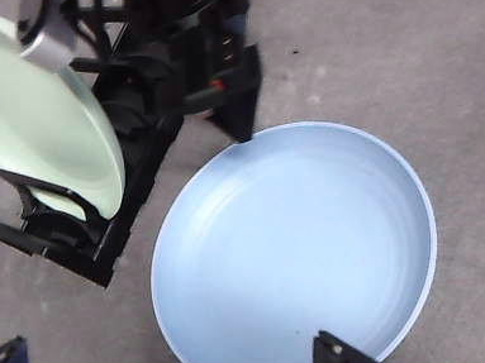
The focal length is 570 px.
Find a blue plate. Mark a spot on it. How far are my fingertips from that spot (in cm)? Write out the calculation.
Where the fingertips would meet: pixel (171, 353), depth ~ 13.3 cm
Blue plate: pixel (298, 235), depth ~ 40.2 cm
Forward = object depth - fingertip depth = 40.2 - 13.3 = 26.9 cm
Right of the fingertips ~ 8.9 cm
Down from the fingertips ~ -2.8 cm
Total distance = sqrt(forward**2 + right**2 + down**2) = sqrt(26.9**2 + 8.9**2 + (-2.8)**2) = 28.5 cm
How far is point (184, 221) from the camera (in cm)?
44.3
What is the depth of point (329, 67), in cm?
44.5
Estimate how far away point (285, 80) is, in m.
0.463
